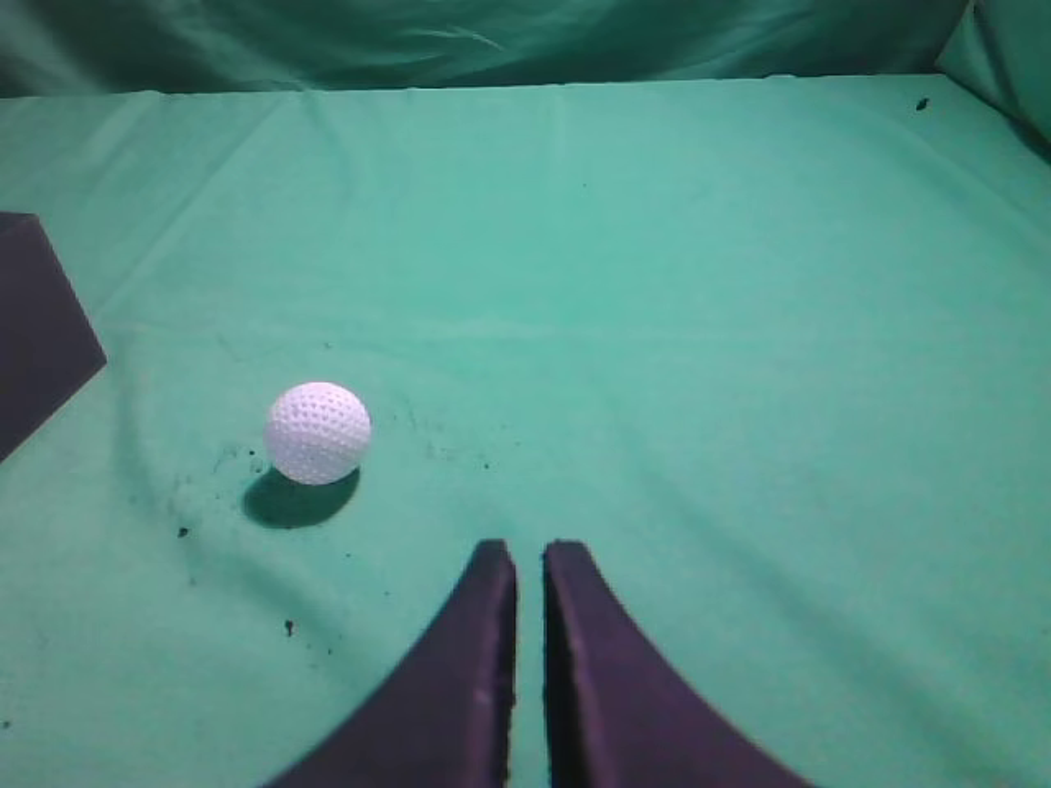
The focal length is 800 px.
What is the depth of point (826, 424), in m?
0.324
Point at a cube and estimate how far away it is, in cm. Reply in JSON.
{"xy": [41, 343], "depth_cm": 35.3}
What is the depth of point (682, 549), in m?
0.280
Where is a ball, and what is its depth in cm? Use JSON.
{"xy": [317, 434], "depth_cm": 29.5}
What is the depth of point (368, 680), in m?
0.249
